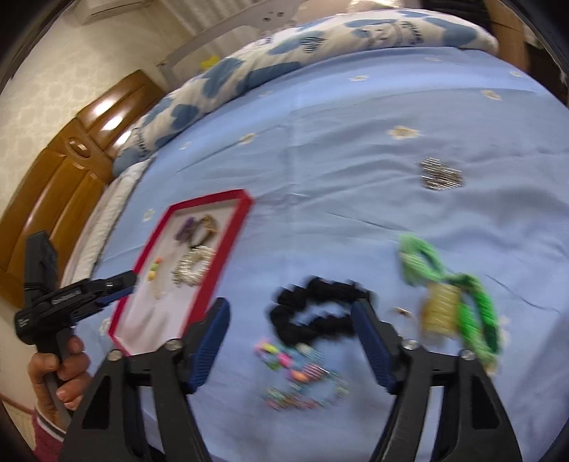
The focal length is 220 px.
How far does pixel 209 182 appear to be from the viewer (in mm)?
417

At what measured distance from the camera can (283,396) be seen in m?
0.15

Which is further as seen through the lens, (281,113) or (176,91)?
(176,91)

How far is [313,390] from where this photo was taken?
0.491 feet

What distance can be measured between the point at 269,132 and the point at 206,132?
13.01 inches

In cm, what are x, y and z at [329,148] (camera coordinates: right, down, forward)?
(6.2, -14.7, 31.2)

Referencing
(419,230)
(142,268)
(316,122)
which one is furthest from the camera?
(316,122)

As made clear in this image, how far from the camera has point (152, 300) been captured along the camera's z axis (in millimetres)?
297

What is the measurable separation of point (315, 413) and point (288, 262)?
0.504 ft

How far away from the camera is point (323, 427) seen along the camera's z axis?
12.6cm

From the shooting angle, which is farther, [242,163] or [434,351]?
[242,163]

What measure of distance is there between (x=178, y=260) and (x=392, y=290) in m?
0.31

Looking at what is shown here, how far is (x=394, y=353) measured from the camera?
0.07m

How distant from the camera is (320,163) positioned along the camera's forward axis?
0.993ft

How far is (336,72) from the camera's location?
1.661ft

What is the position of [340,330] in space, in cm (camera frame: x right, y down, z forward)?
(4.1, 7.0, 16.5)

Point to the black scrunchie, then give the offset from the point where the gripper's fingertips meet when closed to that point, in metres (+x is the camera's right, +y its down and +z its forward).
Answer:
(313, 316), offset (0.019, 0.024, 0.045)

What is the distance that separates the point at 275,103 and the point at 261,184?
0.34 m
